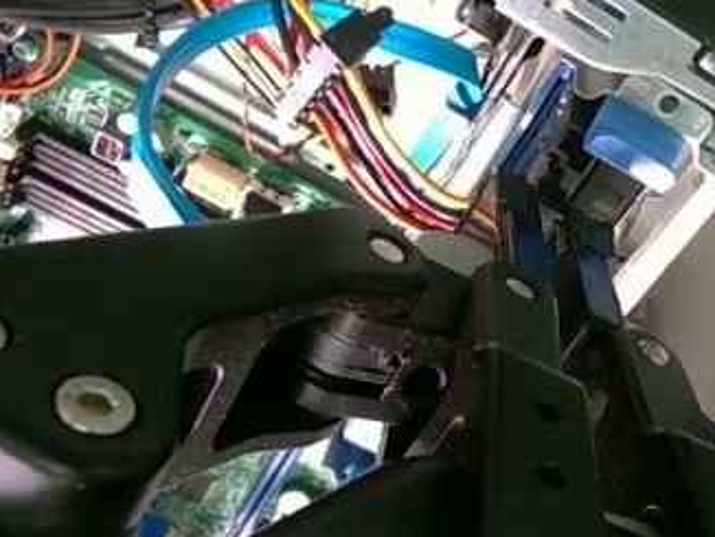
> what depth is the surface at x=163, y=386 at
7.7 cm.
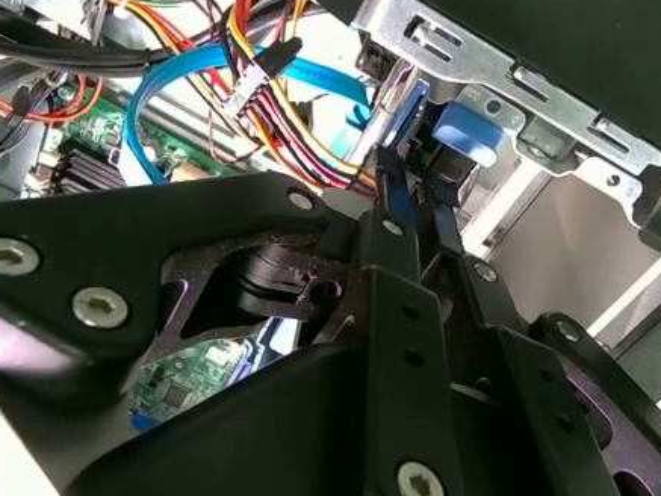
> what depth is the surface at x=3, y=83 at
27.0 cm.
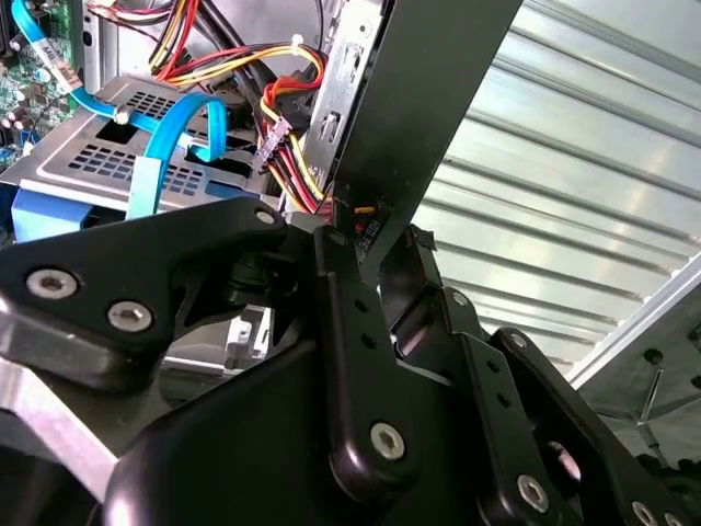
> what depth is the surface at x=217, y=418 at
6.3 cm.
